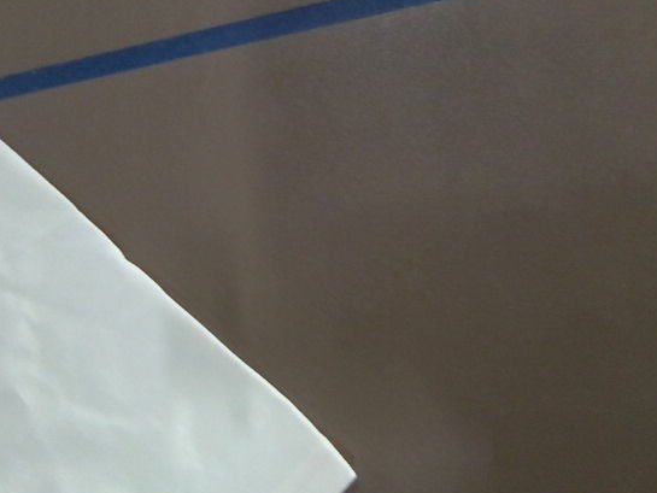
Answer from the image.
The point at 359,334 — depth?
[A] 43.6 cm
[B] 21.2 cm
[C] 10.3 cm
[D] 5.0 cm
[B]
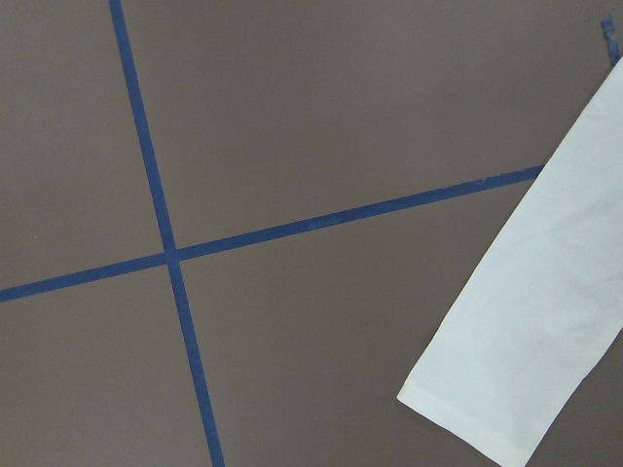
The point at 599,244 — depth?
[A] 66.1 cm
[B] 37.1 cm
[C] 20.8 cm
[B]
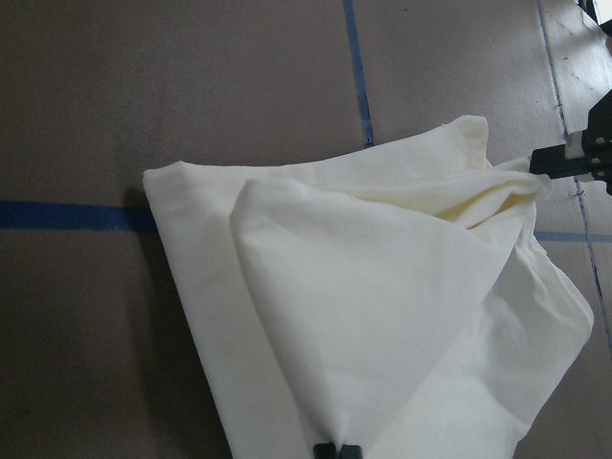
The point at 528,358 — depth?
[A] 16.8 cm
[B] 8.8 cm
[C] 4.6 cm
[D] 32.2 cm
[D]
